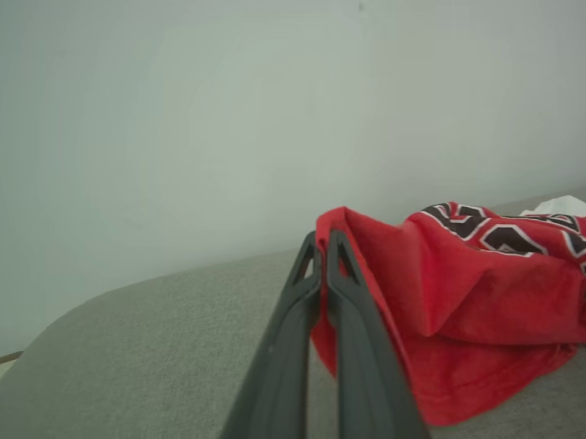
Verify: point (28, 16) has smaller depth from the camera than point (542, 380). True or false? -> false
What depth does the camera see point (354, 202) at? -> 489 millimetres
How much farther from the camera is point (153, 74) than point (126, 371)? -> 208 millimetres
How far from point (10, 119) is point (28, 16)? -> 141 millimetres
